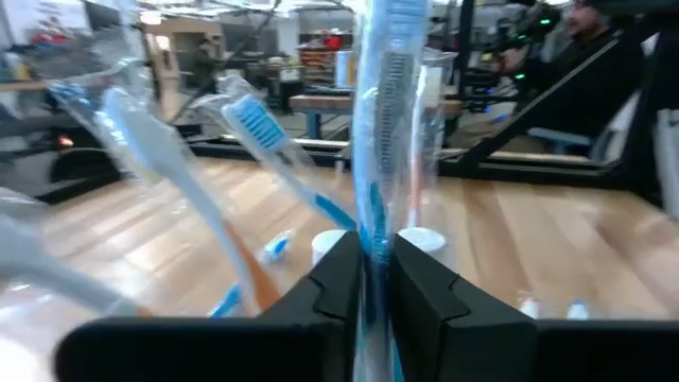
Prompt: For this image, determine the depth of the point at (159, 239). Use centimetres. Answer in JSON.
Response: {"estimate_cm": 36.1}

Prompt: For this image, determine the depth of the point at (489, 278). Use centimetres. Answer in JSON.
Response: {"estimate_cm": 29.5}

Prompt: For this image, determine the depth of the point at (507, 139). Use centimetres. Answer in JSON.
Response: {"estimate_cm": 50.6}

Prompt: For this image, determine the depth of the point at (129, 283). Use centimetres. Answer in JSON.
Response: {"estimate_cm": 28.8}

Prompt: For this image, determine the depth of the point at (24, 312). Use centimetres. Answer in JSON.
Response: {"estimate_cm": 25.3}

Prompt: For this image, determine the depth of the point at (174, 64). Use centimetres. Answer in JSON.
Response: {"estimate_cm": 435.8}

